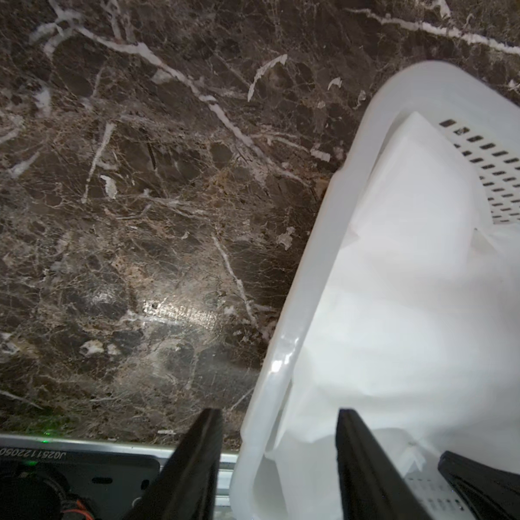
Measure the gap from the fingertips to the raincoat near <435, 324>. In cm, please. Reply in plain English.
22.3 cm from the fingertips.
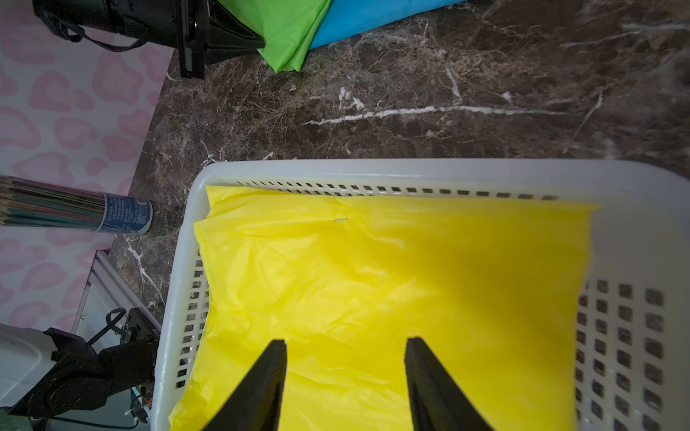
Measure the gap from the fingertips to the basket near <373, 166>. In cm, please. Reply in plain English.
10.7 cm from the fingertips.
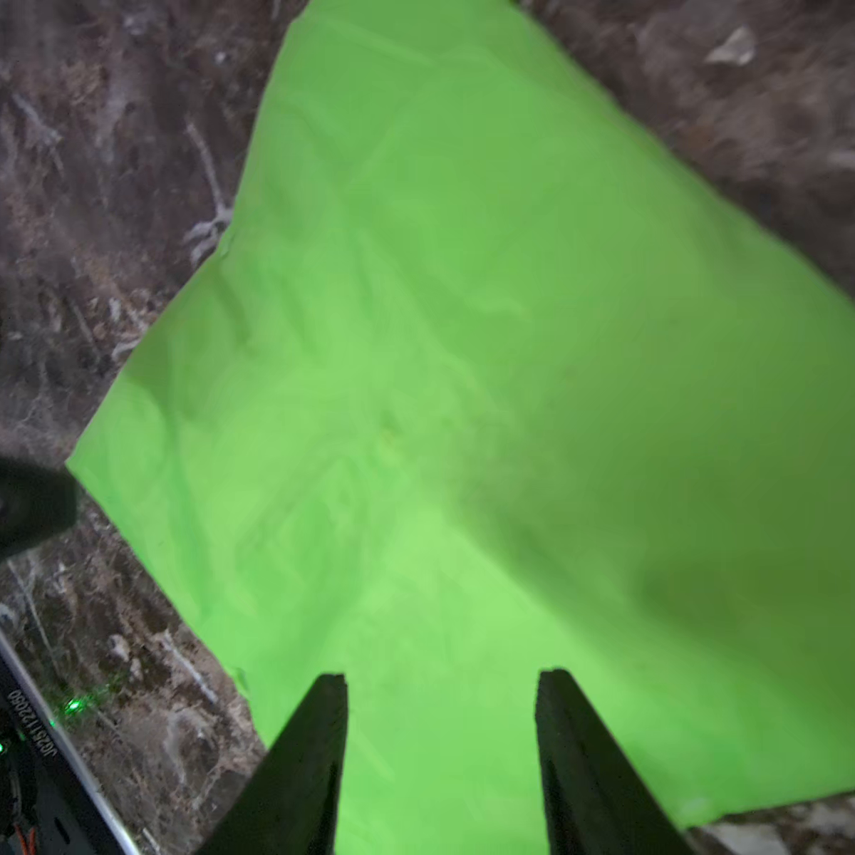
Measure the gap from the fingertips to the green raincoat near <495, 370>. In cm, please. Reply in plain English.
8.1 cm from the fingertips.
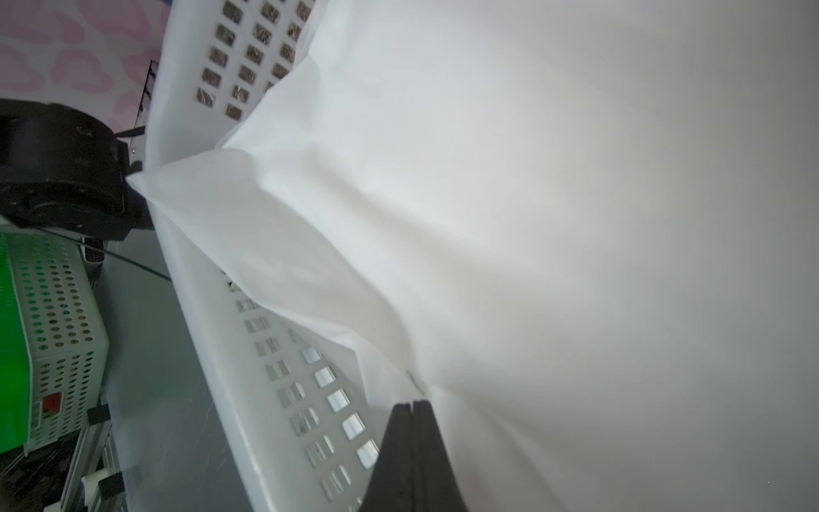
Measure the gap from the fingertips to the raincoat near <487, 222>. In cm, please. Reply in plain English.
7.5 cm from the fingertips.
